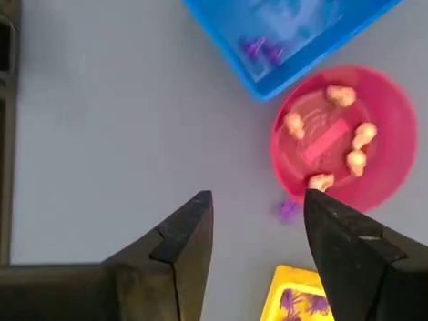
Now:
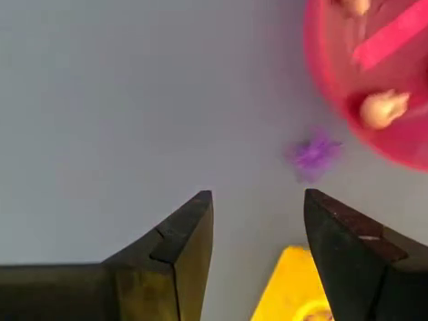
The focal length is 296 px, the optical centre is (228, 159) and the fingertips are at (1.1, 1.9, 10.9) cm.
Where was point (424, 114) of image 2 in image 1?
[345, 183]
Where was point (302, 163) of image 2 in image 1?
[281, 214]
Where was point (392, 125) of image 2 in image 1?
[327, 190]
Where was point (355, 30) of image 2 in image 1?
[299, 145]
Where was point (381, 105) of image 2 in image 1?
[317, 181]
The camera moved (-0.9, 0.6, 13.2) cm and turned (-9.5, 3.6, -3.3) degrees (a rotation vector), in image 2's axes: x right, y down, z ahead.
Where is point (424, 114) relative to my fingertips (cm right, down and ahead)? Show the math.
Same point in image 1: (345, 183)
Lens distortion: small
Without the rotation = (345, 183) rotated by (9.5, -3.6, 3.3) degrees = (324, 140)
Shift in x = 324 - 424 = -100 px
Pixels from centre = 324 - 228 = 96 px
Depth = (focal length * move right - pixels from centre * move ahead) / shift = (296 * (-0.9) - 96 * 13.2) / (-100) = (-266.4 - 1267.2) / (-100) = -1533.6 / (-100) = 15.3 cm
Right of the camera = (x - centre x) * depth / focal length = (424 - 228) * 15.3 / 296 = 10.1 cm
Down from the camera = (y - centre y) * depth / focal length = (114 - 159) * 15.3 / 296 = -2.3 cm
Offset = (right, down, depth) - fingertips = (10.1, -2.3, 15.3) - (1.1, 1.9, 10.9) = (9.0, -4.2, 4.4) cm
Is that point where the fingertips would close? no
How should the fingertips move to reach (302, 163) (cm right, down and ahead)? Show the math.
Same point in image 1: (281, 214)
Lens distortion: small
Without the rotation = (281, 214) rotated by (9.5, -3.6, 3.3) degrees = (259, 166)
Shift in x = 259 - 302 = -43 px
Pixels from centre = 259 - 228 = 31 px
Depth = (focal length * move right - pixels from centre * move ahead) / shift = (296 * (-0.9) - 31 * 13.2) / (-43) = (-266.4 - 409.2) / (-43) = -675.6 / (-43) = 15.7 cm
Right of the camera = (x - centre x) * depth / focal length = (302 - 228) * 15.7 / 296 = 3.9 cm
Down from the camera = (y - centre y) * depth / focal length = (163 - 159) * 15.7 / 296 = 0.2 cm
Offset = (right, down, depth) - fingertips = (3.9, 0.2, 15.7) - (1.1, 1.9, 10.9) = (2.8, -1.7, 4.8) cm
Is that point where the fingertips would close? no
